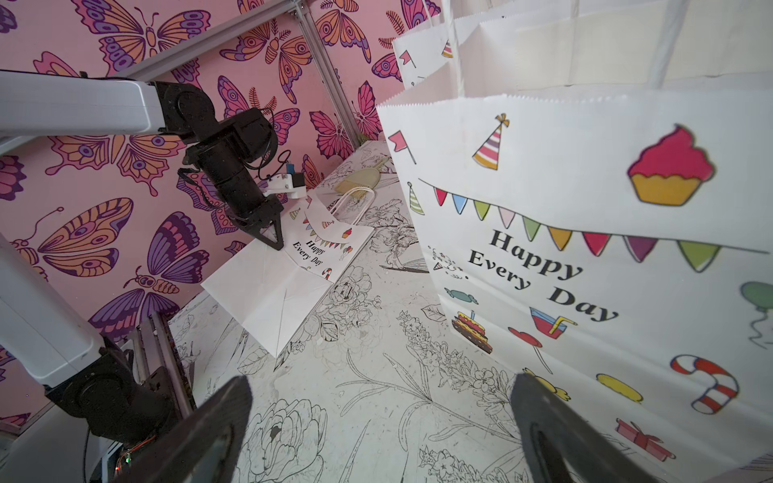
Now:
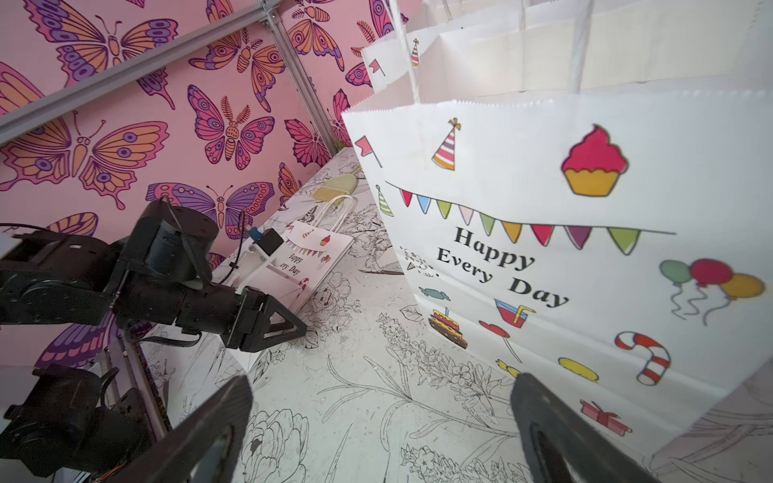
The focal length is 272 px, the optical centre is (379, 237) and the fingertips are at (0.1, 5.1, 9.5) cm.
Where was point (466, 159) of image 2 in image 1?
[512, 158]
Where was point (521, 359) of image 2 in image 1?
[552, 370]
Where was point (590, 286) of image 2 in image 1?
[647, 302]
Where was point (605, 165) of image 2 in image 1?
[684, 170]
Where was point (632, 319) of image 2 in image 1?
[696, 342]
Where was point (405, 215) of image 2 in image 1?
[437, 214]
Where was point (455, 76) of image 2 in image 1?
[494, 68]
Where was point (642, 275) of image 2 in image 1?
[716, 296]
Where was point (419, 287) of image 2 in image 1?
[445, 288]
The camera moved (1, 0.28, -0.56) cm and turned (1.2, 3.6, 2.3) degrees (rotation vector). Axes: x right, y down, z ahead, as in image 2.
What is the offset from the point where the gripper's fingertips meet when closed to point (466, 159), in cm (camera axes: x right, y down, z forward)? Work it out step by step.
Match in image 1: (512, 158)
Lens distortion: small
Corrected for the turn = (512, 158) rotated by (-1.2, -3.6, -2.3) degrees = (488, 161)
Disparity in x = 488 - 466 = 22 px
Pixels from centre = 488 - 379 = 109 px
Depth = (focal length * move right - pixels from centre * move ahead) / disparity = (272 * 1 - 109 * (-0.56)) / 22 = (272 - (-61.04)) / 22 = 333.04 / 22 = 15.1 cm
Right of the camera: about 4.8 cm
Down from the camera: about -4.0 cm
Offset = (right, down, depth) - fingertips = (4.8, -4.0, 15.1) - (0.1, 5.1, 9.5) = (4.7, -9.1, 5.6) cm
Between the fingers? no
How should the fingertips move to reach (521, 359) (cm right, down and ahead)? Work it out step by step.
Match in image 1: (552, 370)
Lens distortion: small
Corrected for the turn = (552, 370) rotated by (-1.2, -3.6, -2.3) degrees = (536, 365)
Disparity in x = 536 - 521 = 15 px
Pixels from centre = 536 - 379 = 157 px
Depth = (focal length * move right - pixels from centre * move ahead) / disparity = (272 * 1 - 157 * (-0.56)) / 15 = (272 - (-87.92)) / 15 = 359.92 / 15 = 24.0 cm
Right of the camera: about 12.5 cm
Down from the camera: about 10.1 cm
Offset = (right, down, depth) - fingertips = (12.5, 10.1, 24.0) - (0.1, 5.1, 9.5) = (12.4, 5.0, 14.5) cm
Between the fingers? no
